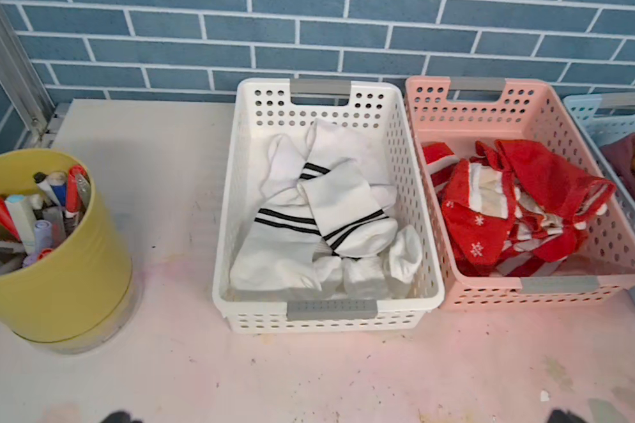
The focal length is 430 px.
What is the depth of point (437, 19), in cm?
59.4
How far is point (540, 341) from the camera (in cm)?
46.7
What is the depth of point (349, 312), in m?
0.382
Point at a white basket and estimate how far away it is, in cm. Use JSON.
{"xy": [361, 105], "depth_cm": 59.7}
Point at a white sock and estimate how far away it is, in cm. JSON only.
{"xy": [356, 228], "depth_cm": 50.3}
